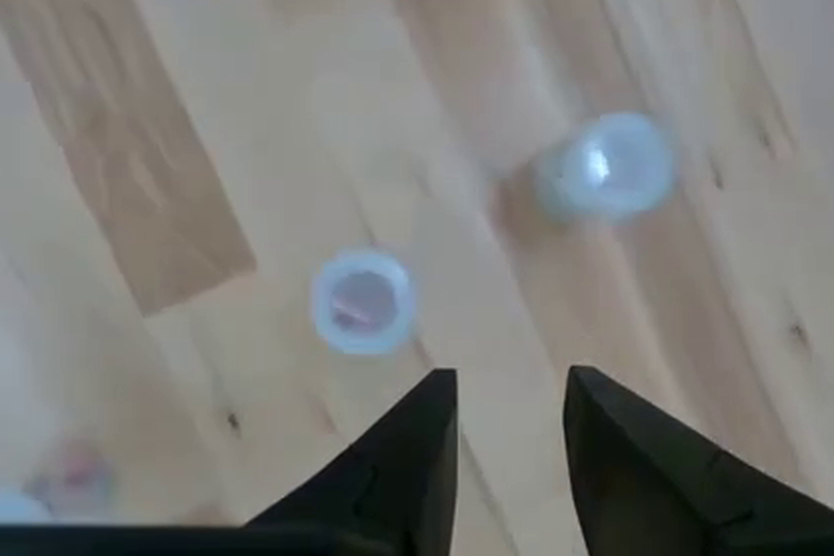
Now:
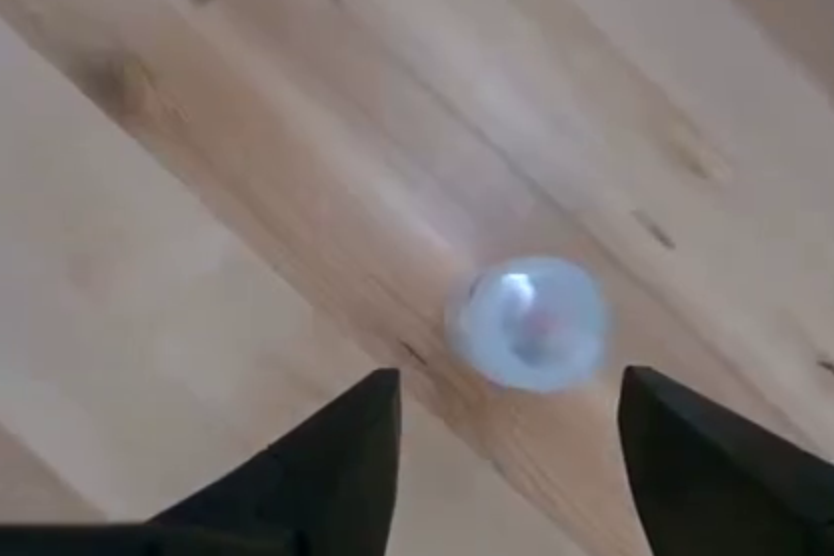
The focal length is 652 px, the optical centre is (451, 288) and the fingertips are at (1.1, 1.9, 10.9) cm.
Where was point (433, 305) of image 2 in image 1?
[529, 153]
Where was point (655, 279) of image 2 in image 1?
[699, 204]
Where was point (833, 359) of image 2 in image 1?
[804, 326]
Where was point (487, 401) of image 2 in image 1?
[538, 241]
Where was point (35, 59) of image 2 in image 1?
out of view
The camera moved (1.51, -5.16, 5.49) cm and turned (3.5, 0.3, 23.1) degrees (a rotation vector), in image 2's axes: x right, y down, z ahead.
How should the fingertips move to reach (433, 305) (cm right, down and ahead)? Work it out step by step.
Same point in image 1: (529, 153)
Lens distortion: small
Corrected for the turn = (529, 153) rotated by (-3.5, -0.3, -23.1) degrees = (474, 174)
Parallax in y = 174 - 305 = -131 px
Pixels from centre = 174 - 288 = -114 px
Depth = (focal length * move down - pixels from centre * move ahead) / parallax = (652 * (-5.16) - (-114) * 5.49) / (-131) = (-3364.32 - (-625.86)) / (-131) = -2738.46 / (-131) = 20.9 cm
Right of the camera = (x - centre x) * depth / focal length = (433 - 451) * 20.9 / 652 = -0.6 cm
Down from the camera = (y - centre y) * depth / focal length = (305 - 288) * 20.9 / 652 = 0.5 cm
Offset = (right, down, depth) - fingertips = (-0.6, 0.5, 20.9) - (1.1, 1.9, 10.9) = (-1.7, -1.4, 10.0) cm
Would closing now pinch that exact spot? no
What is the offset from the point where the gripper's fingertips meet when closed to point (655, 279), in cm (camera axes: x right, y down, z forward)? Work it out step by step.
Same point in image 1: (699, 204)
Lens distortion: small
Corrected for the turn = (699, 204) rotated by (-3.5, -0.3, -23.1) degrees = (648, 155)
Parallax in y = 155 - 279 = -124 px
Pixels from centre = 155 - 288 = -133 px
Depth = (focal length * move down - pixels from centre * move ahead) / parallax = (652 * (-5.16) - (-133) * 5.49) / (-124) = (-3364.32 - (-730.17)) / (-124) = -2634.15 / (-124) = 21.2 cm
Right of the camera = (x - centre x) * depth / focal length = (655 - 451) * 21.2 / 652 = 6.6 cm
Down from the camera = (y - centre y) * depth / focal length = (279 - 288) * 21.2 / 652 = -0.3 cm
Offset = (right, down, depth) - fingertips = (6.6, -0.3, 21.2) - (1.1, 1.9, 10.9) = (5.5, -2.2, 10.3) cm
Would closing now pinch that exact spot? no
